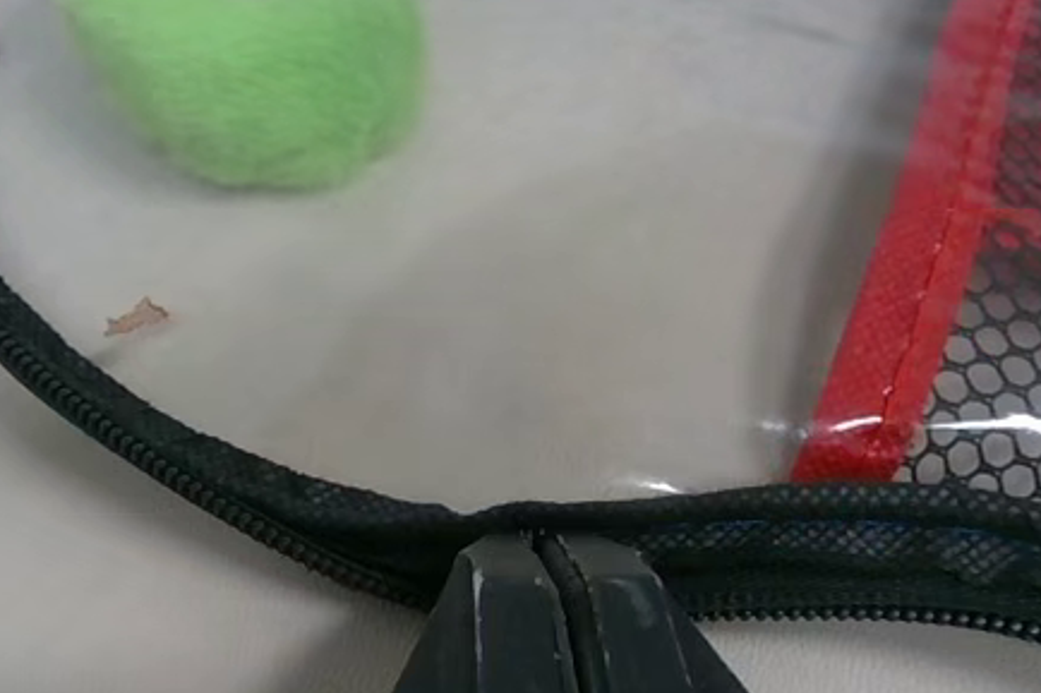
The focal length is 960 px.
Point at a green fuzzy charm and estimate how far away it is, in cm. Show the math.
Position in the image: (253, 27)
Edge pixels: (82, 45), (423, 45)
Size in pixels = 423 − 82 = 341 px
True size ≈ 4.7 cm
Depth = focal length × true size / size in pixels = 960 × 4.7 / 341 = 13.2 cm
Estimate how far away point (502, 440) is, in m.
0.112
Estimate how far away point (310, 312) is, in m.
0.122
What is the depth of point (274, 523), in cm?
10.0
